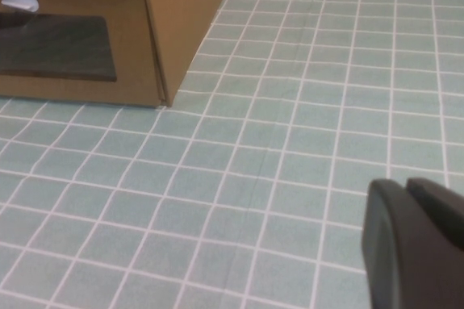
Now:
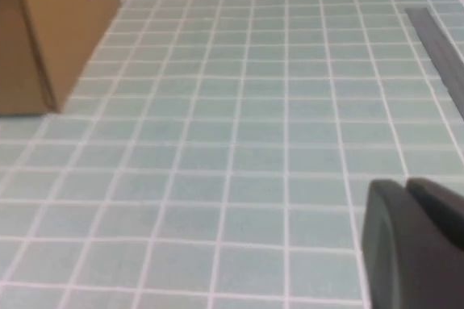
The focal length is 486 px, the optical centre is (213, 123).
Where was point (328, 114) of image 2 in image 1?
[433, 135]
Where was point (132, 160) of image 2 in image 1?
[237, 164]
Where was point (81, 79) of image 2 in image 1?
[188, 72]
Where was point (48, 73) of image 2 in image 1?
[165, 72]
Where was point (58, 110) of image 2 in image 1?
[169, 104]
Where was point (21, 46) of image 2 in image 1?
[144, 48]
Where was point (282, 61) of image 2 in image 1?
[388, 69]
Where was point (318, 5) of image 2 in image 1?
[429, 6]
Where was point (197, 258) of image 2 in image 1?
[298, 272]
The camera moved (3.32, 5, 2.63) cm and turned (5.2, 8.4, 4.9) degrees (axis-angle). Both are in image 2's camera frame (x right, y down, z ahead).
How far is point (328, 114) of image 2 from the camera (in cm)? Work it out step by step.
Match in image 1: (433, 135)
Lens distortion: small
Without the rotation = (433, 135) rotated by (-5.2, -8.4, -4.9) degrees = (355, 163)
Disparity in y = 163 − 114 = 49 px
Pixels from centre = 163 − 123 = 40 px
Depth = (focal length × move down − pixels from centre × move ahead) ÷ disparity = (486 × 5 − 40 × 2.63) ÷ 49 = (2430 − 105.2) ÷ 49 = 2324.8 ÷ 49 = 47.4 cm
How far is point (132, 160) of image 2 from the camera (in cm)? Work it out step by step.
Match in image 1: (237, 164)
Lens distortion: small
Without the rotation = (237, 164) rotated by (-5.2, -8.4, -4.9) degrees = (171, 210)
Disparity in y = 210 − 160 = 50 px
Pixels from centre = 210 − 123 = 87 px
Depth = (focal length × move down − pixels from centre × move ahead) ÷ disparity = (486 × 5 − 87 × 2.63) ÷ 50 = (2430 − 228.81) ÷ 50 = 2201.19 ÷ 50 = 44.0 cm
